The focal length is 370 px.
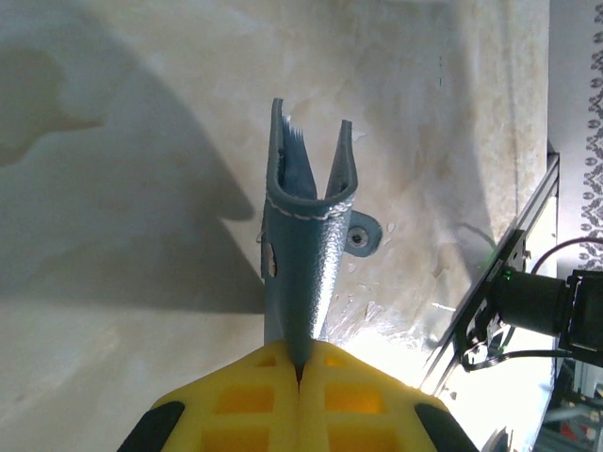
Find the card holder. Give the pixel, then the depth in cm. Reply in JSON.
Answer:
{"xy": [301, 245], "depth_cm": 6.5}

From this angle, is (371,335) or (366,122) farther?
(371,335)

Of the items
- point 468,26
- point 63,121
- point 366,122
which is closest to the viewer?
point 63,121

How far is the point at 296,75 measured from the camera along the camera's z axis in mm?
174

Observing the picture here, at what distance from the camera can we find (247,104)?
0.157 meters

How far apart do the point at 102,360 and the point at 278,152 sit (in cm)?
9.8

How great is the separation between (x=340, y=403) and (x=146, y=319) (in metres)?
0.090

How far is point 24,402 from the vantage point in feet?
0.368

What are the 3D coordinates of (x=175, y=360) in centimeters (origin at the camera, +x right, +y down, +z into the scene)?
(-4.8, 5.2, 14.7)

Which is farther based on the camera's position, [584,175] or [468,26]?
[584,175]

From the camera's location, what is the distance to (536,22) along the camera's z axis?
43.0cm

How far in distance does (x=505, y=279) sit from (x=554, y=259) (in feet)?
1.152

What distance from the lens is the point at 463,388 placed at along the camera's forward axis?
0.400m

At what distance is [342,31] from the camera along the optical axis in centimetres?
19.3

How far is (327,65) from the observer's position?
18.8 centimetres

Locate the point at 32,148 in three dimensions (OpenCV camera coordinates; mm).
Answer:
(-76, -23, 106)

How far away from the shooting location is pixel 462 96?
1.013ft

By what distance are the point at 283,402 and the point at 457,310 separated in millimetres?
341
